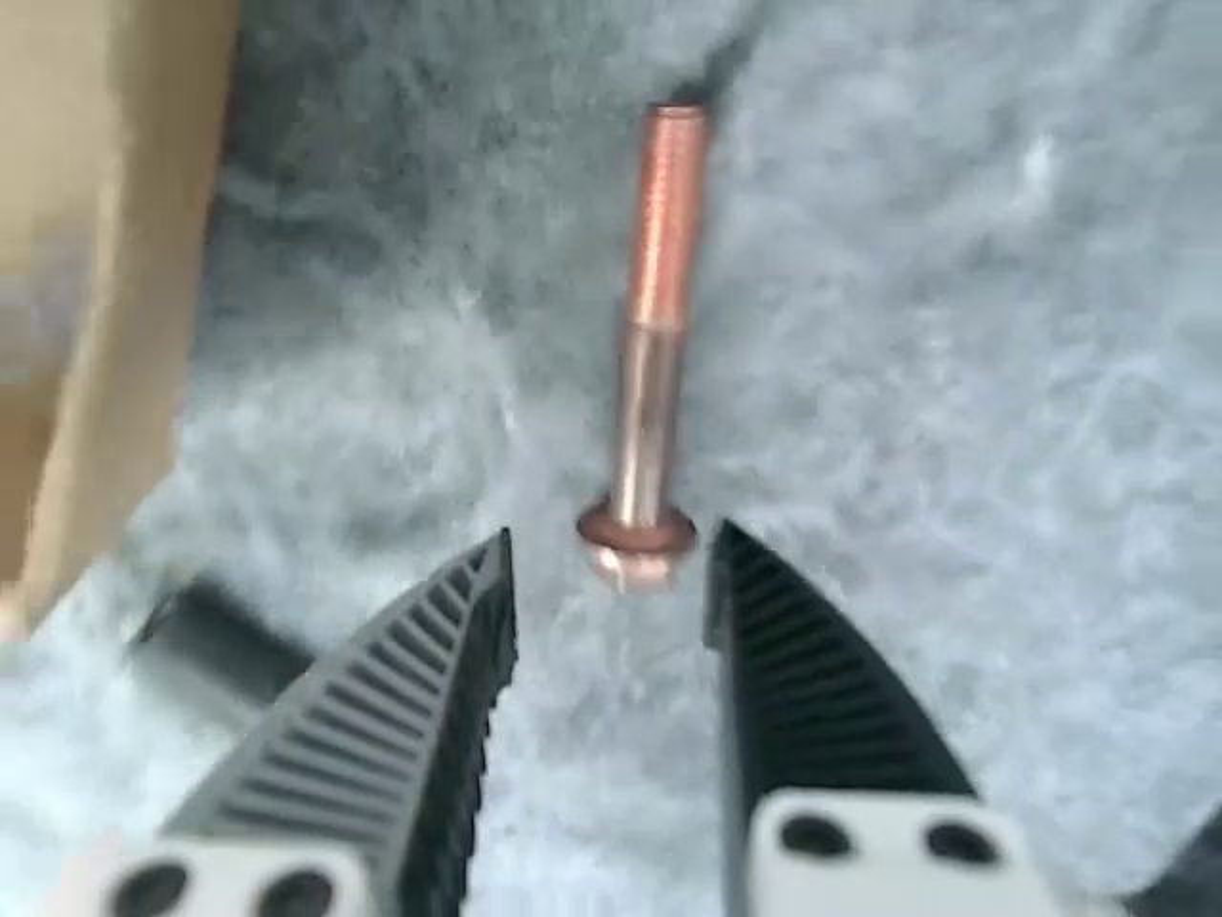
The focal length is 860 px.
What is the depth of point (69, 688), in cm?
17.2
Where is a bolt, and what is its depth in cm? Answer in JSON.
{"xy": [650, 344], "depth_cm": 13.2}
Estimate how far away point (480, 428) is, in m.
0.145
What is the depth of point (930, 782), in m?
0.083
